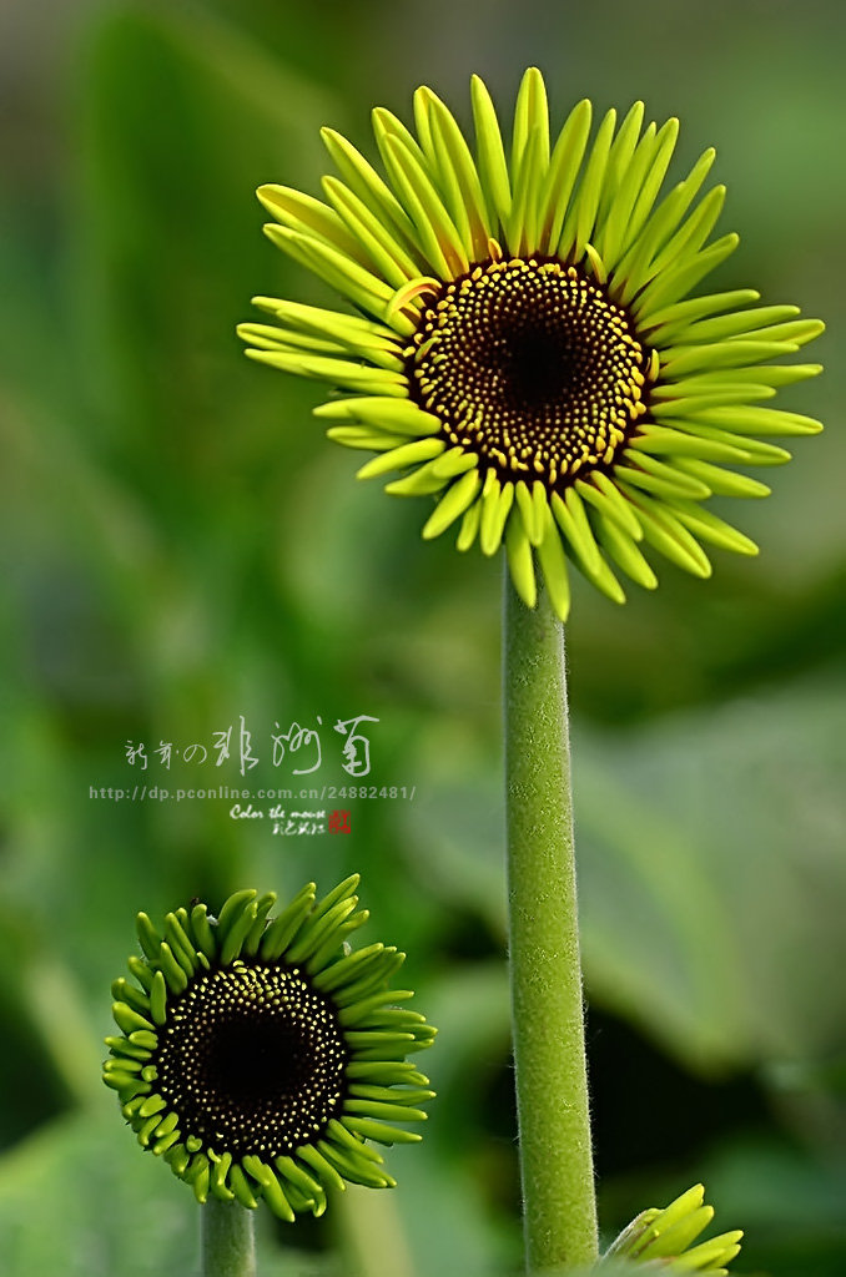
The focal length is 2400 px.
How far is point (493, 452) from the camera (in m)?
0.24
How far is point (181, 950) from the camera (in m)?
0.25
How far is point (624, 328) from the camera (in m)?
0.26
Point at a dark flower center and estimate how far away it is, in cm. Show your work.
Location: (529, 371)
Opposite edges: (427, 309), (632, 432)
Span in pixels = √((632 − 427)² + (432 − 309)²) = 239 px
True span ≈ 2.5 cm
Distance from the camera = focal length × true span / span in pixels = 2400 × 2.5 / 239 = 25.1 cm
